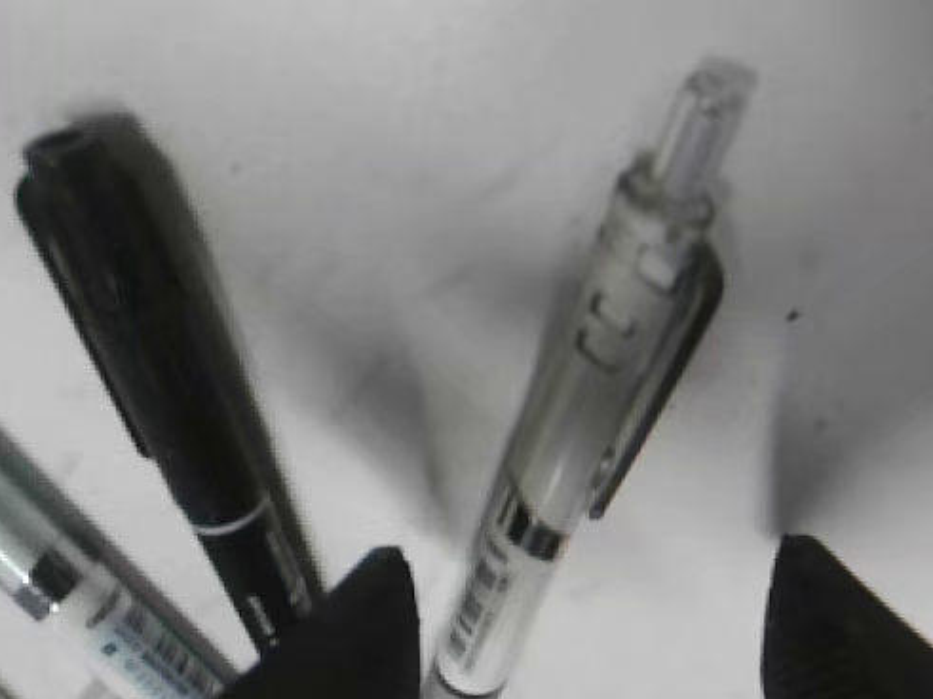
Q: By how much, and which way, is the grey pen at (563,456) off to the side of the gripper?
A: 0.4 cm left
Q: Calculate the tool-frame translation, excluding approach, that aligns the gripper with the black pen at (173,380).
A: 4.9 cm left, 3.2 cm up
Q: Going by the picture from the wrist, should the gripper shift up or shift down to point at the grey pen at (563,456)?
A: up
